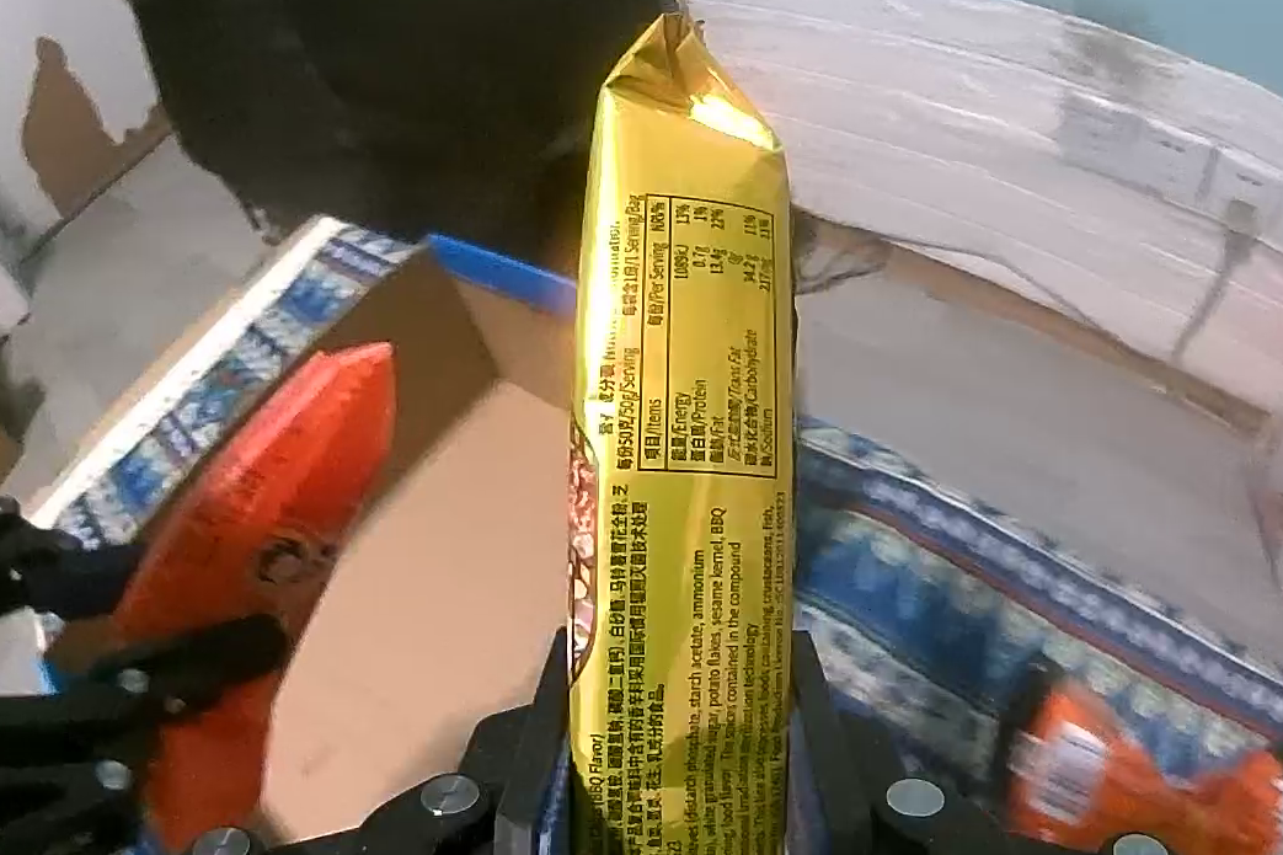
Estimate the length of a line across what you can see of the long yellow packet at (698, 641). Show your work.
True size ~ 2.9 cm
Opposite edges: (569, 640), (787, 642)
Size in the image = sqrt((787 - 569)**2 + (642 - 640)**2) = 218 px
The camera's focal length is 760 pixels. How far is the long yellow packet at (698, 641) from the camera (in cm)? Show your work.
Distance = focal length * true size / size in the image = 760 * 2.9 / 218 = 10.1 cm
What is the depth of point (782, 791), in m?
0.10
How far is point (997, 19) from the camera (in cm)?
63.3
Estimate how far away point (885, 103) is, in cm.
80.7
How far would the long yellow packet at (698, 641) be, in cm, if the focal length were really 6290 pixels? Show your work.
Distance = focal length * true size / size in the image = 6290 * 2.9 / 218 = 83.7 cm
